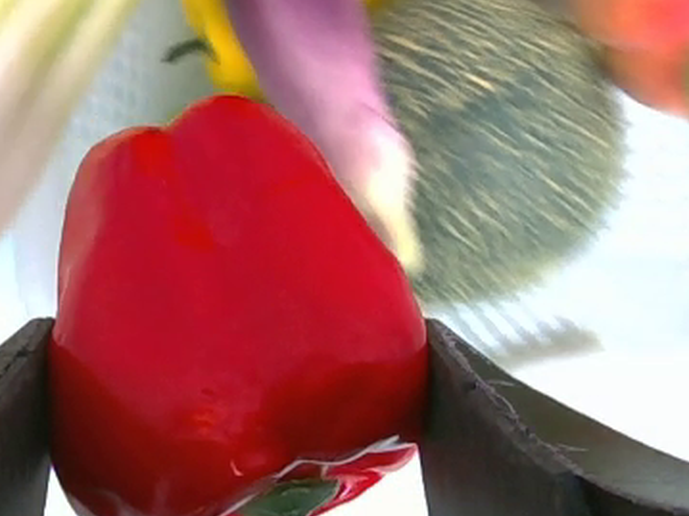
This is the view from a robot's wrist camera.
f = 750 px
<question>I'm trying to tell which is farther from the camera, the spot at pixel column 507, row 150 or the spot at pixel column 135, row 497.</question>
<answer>The spot at pixel column 507, row 150.</answer>
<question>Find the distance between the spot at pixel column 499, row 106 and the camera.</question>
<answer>0.237 m.</answer>
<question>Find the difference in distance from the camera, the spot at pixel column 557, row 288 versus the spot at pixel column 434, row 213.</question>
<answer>0.078 m.</answer>
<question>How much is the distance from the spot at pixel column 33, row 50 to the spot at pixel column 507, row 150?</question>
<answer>0.144 m.</answer>
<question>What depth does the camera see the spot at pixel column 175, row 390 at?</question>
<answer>0.109 m.</answer>
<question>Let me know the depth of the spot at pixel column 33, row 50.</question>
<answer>0.199 m.</answer>
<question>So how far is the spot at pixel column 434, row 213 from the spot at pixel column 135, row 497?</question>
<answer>0.157 m.</answer>
